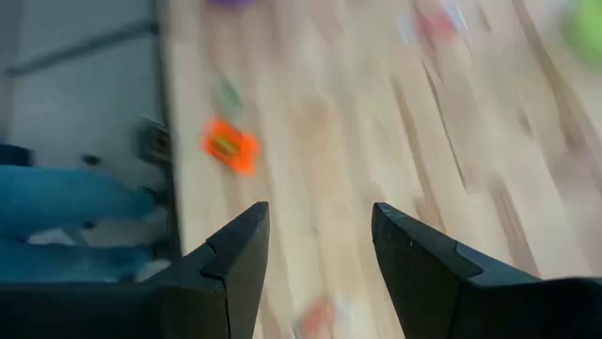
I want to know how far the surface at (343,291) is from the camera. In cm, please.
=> About 35.4 cm.
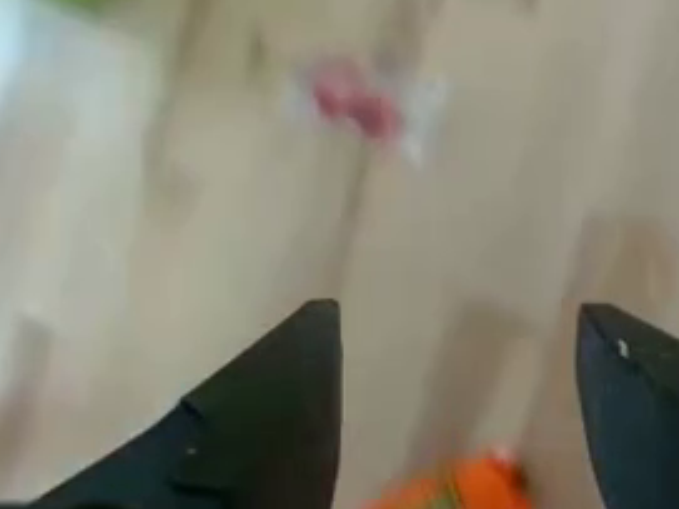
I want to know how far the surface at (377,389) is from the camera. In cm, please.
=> About 36.1 cm.
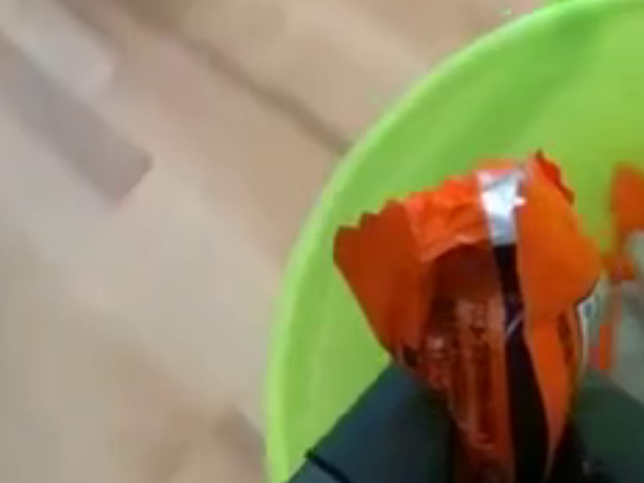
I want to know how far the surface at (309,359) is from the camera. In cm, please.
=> About 17.5 cm.
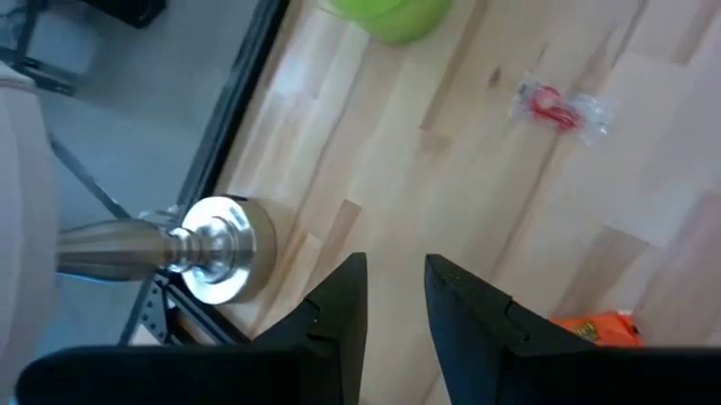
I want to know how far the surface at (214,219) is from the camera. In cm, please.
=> About 41.8 cm.
